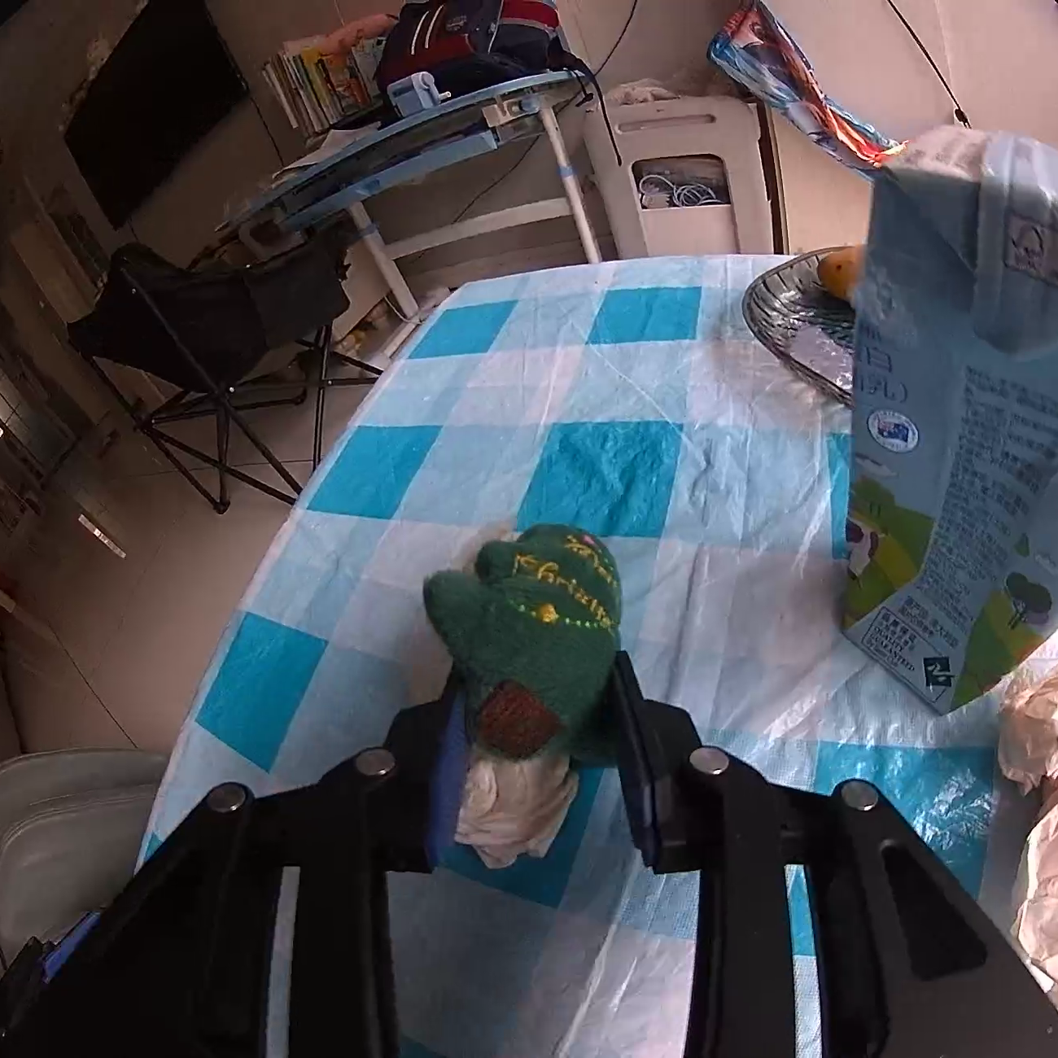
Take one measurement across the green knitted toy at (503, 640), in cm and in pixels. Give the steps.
Real span ~ 4.0 cm
Edge pixels: (441, 637), (617, 646)
Apparent span = sqrt((617 - 441)**2 + (646 - 637)**2) = 176 px
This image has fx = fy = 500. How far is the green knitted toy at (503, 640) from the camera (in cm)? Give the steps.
Depth = focal length * real span / apparent span = 500 * 4.0 / 176 = 11.4 cm
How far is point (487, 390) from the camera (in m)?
0.23
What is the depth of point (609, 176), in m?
0.82
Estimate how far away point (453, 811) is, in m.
0.08
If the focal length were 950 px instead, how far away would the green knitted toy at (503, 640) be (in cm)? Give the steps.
Depth = focal length * real span / apparent span = 950 * 4.0 / 176 = 21.6 cm
